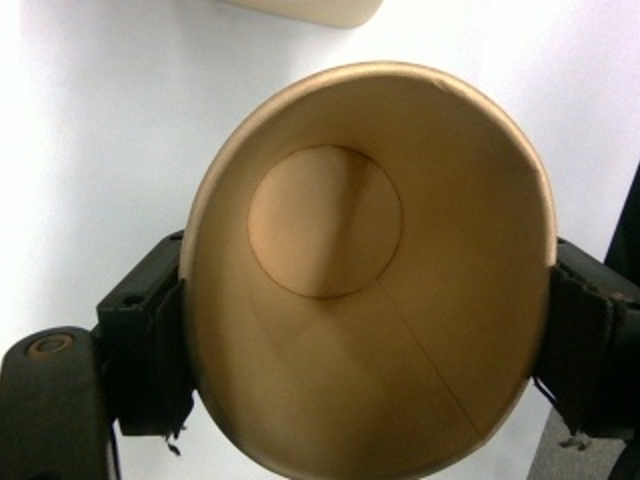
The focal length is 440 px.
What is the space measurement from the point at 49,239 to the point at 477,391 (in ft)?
0.996

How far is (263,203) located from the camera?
0.146 meters

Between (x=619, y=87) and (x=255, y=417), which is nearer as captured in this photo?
(x=255, y=417)

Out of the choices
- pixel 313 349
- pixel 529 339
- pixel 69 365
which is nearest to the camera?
pixel 69 365

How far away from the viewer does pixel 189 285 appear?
7.5cm

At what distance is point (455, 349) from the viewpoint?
0.097 meters

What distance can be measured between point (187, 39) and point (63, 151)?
0.362 feet

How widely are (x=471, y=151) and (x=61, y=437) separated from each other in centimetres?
8.0

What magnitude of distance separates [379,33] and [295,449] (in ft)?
0.865

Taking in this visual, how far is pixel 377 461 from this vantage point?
83mm

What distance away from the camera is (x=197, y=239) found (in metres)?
0.074

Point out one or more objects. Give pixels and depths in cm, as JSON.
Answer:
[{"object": "cup", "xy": [367, 271], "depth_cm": 15.6}]

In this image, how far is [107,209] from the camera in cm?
29.4

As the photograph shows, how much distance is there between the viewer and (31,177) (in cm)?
28.8

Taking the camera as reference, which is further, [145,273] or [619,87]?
[619,87]

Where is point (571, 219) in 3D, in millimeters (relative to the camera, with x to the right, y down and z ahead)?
(176, -15, 303)

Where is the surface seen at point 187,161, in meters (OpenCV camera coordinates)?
(-0.089, -0.053, 0.289)

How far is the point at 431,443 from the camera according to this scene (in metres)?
0.084
